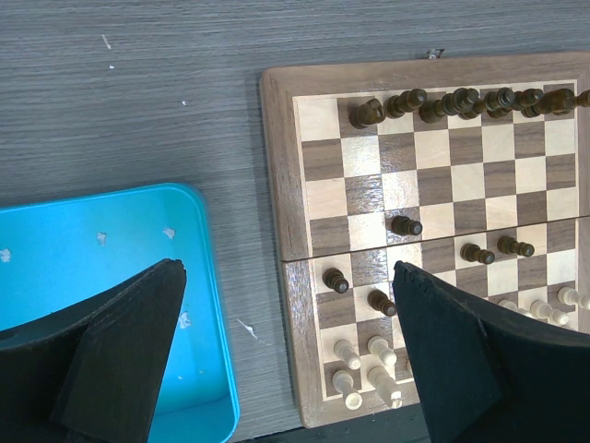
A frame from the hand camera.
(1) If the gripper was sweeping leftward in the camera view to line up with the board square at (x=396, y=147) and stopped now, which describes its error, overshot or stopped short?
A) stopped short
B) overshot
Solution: B
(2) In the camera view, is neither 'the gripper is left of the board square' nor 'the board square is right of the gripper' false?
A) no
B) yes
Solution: B
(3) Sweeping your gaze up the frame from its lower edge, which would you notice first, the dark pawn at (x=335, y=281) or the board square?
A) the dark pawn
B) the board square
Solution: A
